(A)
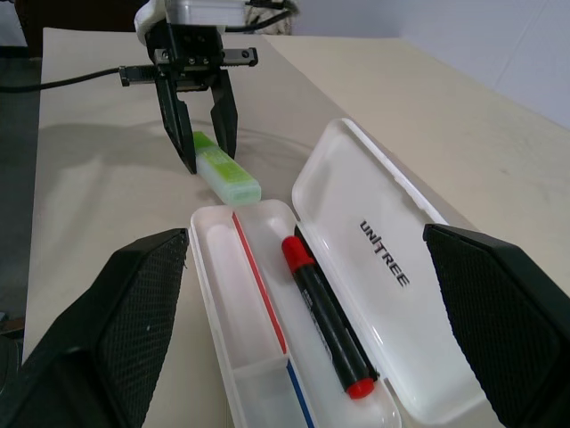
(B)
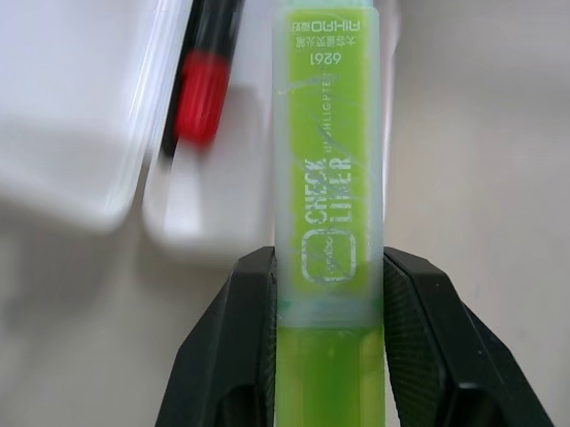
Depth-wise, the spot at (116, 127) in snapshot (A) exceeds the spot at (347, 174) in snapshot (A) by 0.124 m.
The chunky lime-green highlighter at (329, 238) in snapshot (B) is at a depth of 0.085 m.
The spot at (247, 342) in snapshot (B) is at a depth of 0.061 m.
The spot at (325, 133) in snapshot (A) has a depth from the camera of 0.265 m.
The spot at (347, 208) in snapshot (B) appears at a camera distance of 0.085 m.
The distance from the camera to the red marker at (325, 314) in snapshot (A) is 0.225 m.
